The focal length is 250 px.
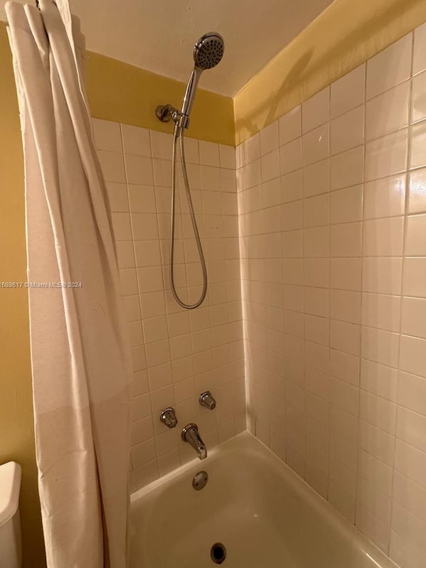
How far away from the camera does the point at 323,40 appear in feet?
2.78

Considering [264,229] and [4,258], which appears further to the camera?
[264,229]

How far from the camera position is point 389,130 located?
0.70 m

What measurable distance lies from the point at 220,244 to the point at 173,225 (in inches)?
10.5

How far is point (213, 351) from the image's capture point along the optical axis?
1295 millimetres

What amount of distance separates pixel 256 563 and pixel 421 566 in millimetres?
673

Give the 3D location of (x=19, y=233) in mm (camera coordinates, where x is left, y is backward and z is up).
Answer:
(651, -869, 170)

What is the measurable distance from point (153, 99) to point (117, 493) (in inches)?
55.4

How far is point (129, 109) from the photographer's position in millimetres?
1014

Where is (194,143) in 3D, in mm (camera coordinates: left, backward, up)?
(82, -1154, 632)

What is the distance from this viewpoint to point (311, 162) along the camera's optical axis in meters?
0.91

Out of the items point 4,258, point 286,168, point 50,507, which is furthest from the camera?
point 286,168

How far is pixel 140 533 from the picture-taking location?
101cm

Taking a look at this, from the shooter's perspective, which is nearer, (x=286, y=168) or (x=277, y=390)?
(x=286, y=168)

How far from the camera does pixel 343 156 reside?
2.68 ft

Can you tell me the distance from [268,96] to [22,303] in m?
1.24

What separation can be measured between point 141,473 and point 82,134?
1.33 meters

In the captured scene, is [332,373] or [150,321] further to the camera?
[150,321]

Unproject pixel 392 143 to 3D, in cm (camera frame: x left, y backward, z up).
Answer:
(-50, -70, 39)

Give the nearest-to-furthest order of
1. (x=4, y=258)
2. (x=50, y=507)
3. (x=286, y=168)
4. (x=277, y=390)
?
1. (x=50, y=507)
2. (x=4, y=258)
3. (x=286, y=168)
4. (x=277, y=390)

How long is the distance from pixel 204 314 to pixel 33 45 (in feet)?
3.39

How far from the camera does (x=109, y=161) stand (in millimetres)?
991

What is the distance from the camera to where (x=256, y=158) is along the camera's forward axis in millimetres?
1157
